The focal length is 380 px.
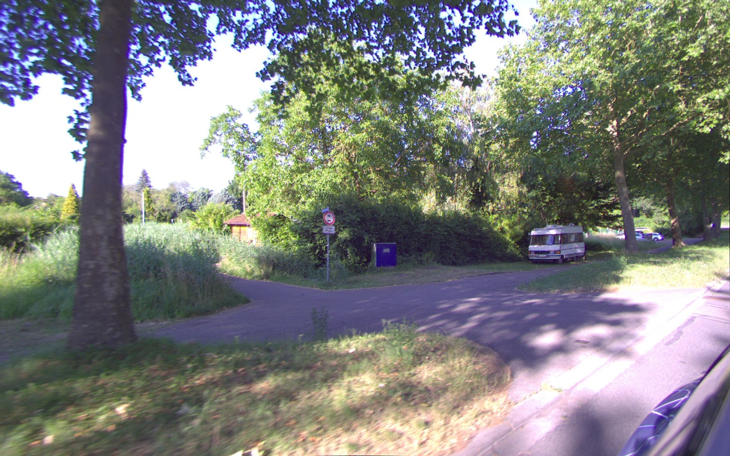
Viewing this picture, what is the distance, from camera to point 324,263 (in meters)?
17.2

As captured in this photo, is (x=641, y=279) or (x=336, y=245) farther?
(x=336, y=245)

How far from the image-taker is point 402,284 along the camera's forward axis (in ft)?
49.8

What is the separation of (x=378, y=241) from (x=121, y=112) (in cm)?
1458

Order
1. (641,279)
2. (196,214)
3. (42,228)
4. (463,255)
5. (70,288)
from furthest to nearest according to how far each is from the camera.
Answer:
(196,214) → (463,255) → (42,228) → (70,288) → (641,279)

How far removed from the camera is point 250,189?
19595 mm

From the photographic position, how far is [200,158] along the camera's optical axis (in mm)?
23344

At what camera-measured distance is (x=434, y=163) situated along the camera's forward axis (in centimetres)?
2492

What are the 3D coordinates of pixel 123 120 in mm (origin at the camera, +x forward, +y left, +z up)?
(4666, 2926, 1227)

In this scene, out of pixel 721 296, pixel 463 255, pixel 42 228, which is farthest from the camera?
pixel 463 255

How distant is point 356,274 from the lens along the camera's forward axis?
1839 cm

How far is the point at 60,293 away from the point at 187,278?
3.61 meters

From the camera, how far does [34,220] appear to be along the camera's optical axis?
54.3ft

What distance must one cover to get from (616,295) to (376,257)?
36.4 feet

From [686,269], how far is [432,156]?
19.0 meters

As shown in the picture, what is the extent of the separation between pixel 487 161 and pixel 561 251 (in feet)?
29.3

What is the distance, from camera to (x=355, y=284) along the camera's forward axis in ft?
50.7

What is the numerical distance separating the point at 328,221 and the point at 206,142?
36.9ft

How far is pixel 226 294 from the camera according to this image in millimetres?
12183

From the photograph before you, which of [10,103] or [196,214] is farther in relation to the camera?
[196,214]

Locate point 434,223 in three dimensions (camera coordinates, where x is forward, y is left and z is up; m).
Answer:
(22.75, -4.49, 0.01)

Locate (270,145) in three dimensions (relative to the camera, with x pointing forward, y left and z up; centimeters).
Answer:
(2004, 474, 398)

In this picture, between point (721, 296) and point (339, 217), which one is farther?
point (339, 217)
